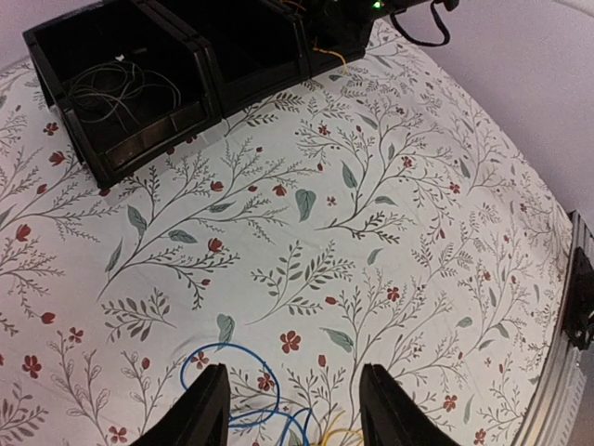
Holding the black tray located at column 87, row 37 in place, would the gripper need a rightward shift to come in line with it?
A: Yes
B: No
B

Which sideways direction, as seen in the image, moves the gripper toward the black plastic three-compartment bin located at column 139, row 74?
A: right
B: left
B

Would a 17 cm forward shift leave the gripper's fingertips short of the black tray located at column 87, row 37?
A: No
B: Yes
B

